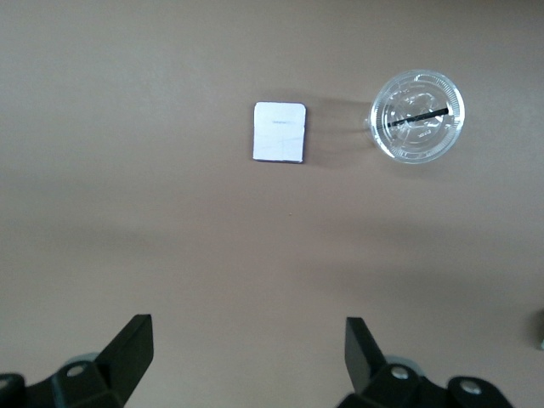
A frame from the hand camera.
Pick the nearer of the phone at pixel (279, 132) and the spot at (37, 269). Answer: phone at pixel (279, 132)
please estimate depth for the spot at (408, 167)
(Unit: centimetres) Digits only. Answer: 49.9
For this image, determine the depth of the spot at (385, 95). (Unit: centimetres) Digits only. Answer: 34.7
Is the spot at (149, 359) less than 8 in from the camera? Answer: yes
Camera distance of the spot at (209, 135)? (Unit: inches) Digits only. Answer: 20.1
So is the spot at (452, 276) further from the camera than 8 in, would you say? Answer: yes
